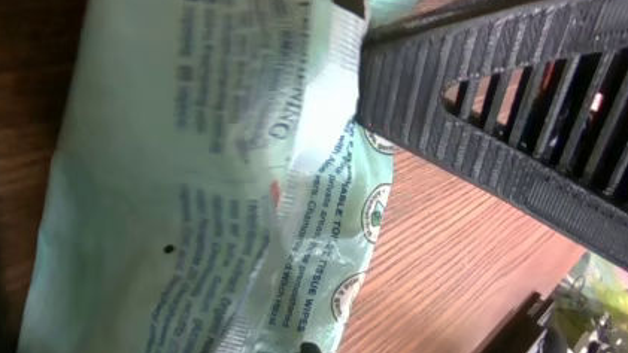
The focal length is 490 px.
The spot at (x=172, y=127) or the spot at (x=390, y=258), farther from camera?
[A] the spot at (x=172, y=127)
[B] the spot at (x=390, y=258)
[B]
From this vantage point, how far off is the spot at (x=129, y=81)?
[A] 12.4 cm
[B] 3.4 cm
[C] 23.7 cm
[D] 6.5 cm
[D]
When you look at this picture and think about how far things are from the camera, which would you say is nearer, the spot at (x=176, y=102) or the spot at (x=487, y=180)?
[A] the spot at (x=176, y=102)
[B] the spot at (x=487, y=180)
[A]
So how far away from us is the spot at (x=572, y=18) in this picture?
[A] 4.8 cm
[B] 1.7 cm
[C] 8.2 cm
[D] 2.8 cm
[C]
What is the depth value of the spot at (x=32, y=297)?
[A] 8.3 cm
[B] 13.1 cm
[A]
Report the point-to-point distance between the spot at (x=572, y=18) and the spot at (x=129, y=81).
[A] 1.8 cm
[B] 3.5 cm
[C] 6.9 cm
[C]
